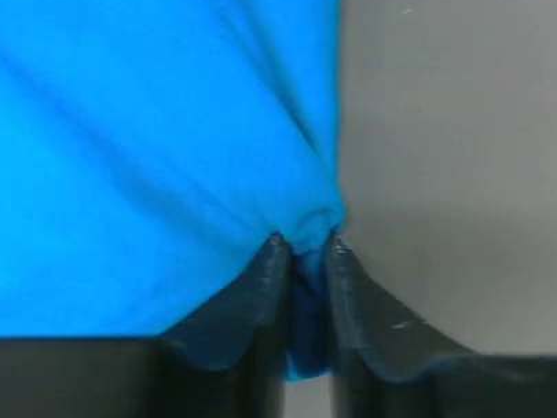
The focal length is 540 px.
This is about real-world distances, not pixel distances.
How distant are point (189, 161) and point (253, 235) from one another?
2.7 cm

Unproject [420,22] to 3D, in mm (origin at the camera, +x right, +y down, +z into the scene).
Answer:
(35, -46, 128)

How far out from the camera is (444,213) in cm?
13.7

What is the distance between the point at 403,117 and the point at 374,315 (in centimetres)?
6.4

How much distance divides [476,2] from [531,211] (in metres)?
0.05

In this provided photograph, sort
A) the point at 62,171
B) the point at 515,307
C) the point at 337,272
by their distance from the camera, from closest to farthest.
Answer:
the point at 337,272 < the point at 515,307 < the point at 62,171

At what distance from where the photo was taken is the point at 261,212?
0.15 meters

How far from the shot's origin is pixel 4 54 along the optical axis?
16.3 centimetres

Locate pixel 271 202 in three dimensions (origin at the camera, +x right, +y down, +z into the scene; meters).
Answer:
(-0.002, -0.002, 0.145)

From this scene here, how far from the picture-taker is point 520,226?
0.13 metres

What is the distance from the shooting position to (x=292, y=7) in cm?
13.2

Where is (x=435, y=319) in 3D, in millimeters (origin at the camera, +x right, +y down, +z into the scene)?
(42, 30, 144)

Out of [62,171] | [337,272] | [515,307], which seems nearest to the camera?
[337,272]

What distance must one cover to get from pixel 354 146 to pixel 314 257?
0.03 m

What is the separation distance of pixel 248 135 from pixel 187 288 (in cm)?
4.8

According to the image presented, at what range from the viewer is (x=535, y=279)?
0.13 meters

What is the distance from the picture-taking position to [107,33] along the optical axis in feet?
0.49

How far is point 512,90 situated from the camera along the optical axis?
0.404 ft

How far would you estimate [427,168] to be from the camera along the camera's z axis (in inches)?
5.35

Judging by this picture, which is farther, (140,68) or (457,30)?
(140,68)

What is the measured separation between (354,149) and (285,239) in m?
0.03

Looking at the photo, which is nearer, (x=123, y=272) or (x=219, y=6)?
(x=219, y=6)

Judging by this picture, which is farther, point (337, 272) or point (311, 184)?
point (311, 184)
